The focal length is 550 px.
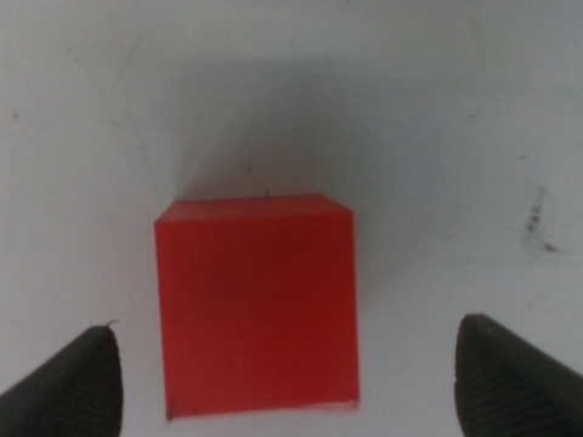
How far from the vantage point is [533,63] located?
178mm

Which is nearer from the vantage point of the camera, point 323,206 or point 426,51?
point 323,206

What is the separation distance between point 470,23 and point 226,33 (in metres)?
0.076

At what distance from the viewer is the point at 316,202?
156mm

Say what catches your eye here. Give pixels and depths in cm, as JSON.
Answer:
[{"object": "red cube", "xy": [254, 305], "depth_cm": 12.8}]

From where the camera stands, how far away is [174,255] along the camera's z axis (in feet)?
0.414

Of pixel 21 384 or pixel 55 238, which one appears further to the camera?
pixel 55 238

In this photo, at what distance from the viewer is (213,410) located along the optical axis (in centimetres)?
13.0

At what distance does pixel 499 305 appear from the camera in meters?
0.187

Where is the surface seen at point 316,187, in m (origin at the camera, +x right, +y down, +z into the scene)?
(0.008, -0.010, 0.177)

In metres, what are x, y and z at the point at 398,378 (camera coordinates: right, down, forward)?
(0.037, 0.055, 0.188)

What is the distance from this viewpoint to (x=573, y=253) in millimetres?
186

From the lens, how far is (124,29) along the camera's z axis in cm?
16.4

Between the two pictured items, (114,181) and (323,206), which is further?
(114,181)

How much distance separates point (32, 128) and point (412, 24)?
0.396 ft

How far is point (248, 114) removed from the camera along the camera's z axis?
0.564ft

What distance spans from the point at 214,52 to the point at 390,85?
0.056 m
